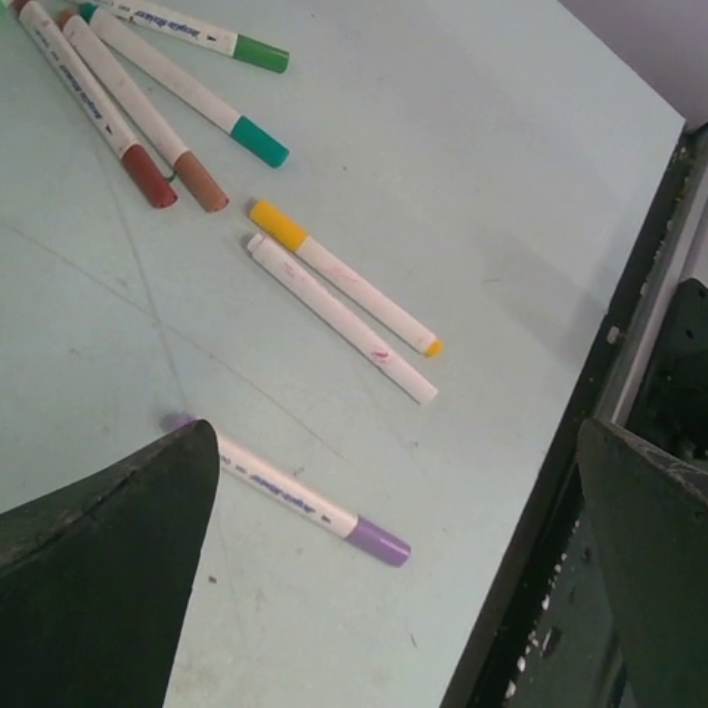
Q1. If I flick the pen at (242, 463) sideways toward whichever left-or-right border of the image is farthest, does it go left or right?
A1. Right

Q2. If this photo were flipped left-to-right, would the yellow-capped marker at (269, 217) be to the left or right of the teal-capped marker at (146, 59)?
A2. Left

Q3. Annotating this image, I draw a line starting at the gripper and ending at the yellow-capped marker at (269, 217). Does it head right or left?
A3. Left

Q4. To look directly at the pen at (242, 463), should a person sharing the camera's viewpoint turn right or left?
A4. Left

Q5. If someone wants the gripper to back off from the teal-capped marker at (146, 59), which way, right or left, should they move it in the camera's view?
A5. Right

